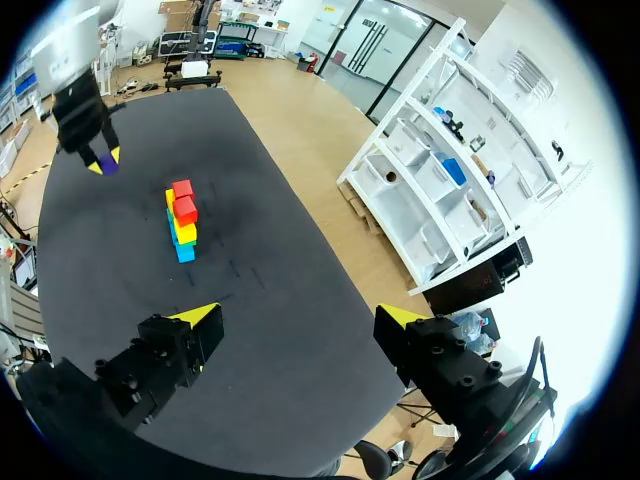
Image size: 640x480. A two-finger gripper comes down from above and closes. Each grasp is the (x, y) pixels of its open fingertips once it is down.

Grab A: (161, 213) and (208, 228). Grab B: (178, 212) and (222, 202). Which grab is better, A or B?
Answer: A

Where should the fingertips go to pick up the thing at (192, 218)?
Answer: [[162, 218], [206, 208]]

